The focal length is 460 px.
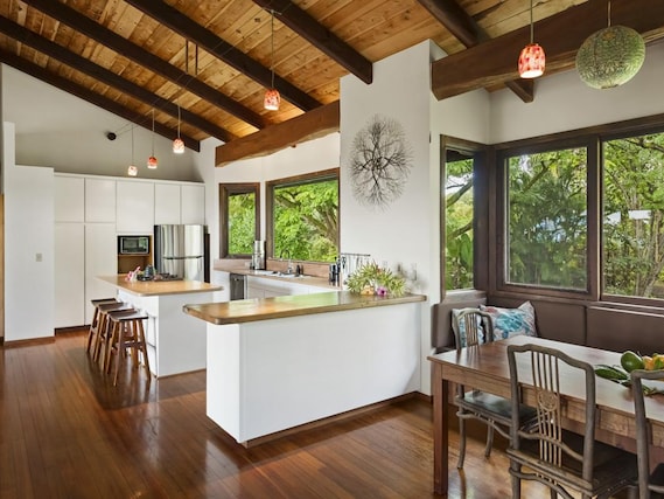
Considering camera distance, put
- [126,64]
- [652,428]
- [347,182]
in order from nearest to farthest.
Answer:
[652,428], [347,182], [126,64]

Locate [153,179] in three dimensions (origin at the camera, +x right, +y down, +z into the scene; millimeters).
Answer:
(-2913, -1144, 7585)

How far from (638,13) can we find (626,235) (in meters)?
1.63

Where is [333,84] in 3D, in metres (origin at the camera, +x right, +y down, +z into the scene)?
(0.01, -1.75, 4.93)

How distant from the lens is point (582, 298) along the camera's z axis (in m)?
3.74

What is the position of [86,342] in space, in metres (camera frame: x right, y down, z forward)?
(-3.10, 1.18, 5.89)

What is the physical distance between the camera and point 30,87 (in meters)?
6.65

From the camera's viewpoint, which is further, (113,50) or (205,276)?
(205,276)

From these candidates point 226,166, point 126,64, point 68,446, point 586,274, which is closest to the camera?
point 68,446

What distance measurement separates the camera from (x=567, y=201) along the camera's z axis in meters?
3.88

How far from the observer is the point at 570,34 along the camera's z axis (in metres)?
2.91

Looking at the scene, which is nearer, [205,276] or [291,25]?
[291,25]

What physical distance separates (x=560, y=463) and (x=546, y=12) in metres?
2.89

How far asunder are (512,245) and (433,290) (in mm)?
971

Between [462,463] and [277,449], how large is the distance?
1.18 m

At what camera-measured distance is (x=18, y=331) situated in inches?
235

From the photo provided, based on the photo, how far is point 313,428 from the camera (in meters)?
3.34

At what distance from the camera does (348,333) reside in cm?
352

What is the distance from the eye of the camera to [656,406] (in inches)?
69.5

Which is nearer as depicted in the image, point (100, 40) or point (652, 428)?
point (652, 428)

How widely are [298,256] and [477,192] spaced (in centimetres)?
290

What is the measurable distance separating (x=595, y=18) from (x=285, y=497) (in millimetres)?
3314

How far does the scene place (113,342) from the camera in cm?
459
